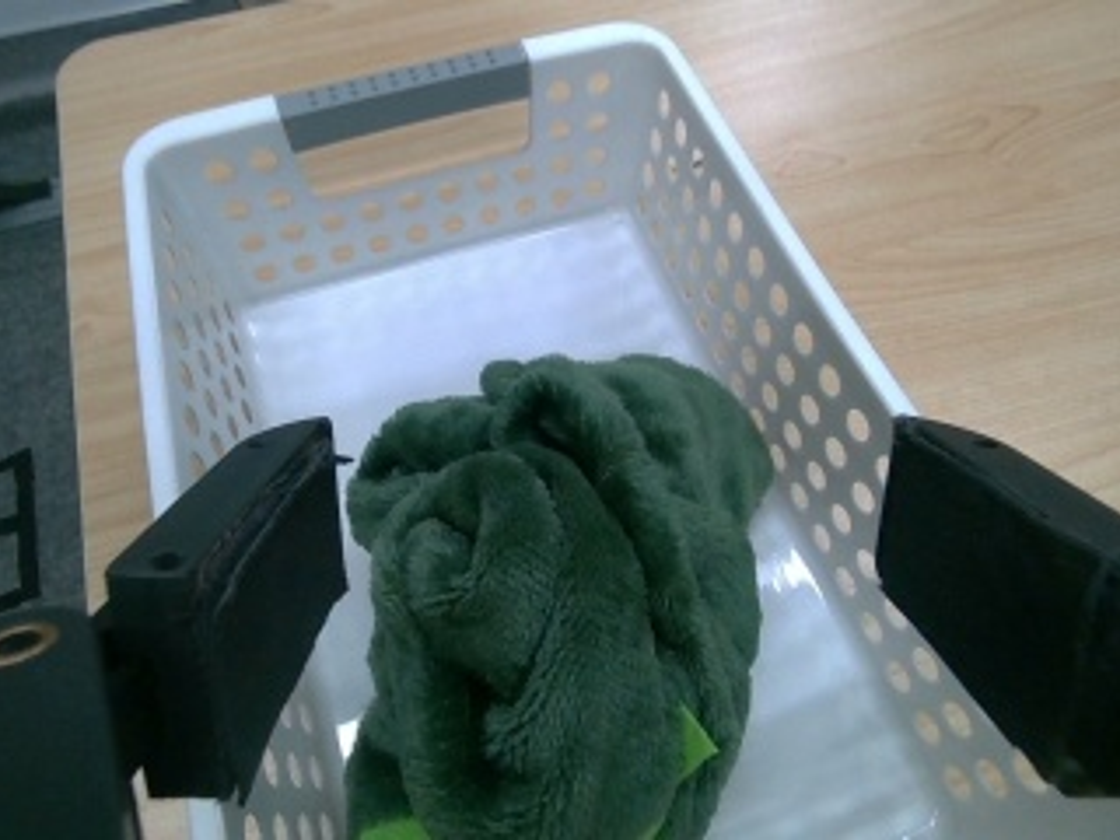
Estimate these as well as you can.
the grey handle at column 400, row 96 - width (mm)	16
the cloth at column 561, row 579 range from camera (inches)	5.3
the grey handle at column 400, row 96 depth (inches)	9.3
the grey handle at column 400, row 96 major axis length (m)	0.079
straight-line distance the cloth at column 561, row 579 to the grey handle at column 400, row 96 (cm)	16.9
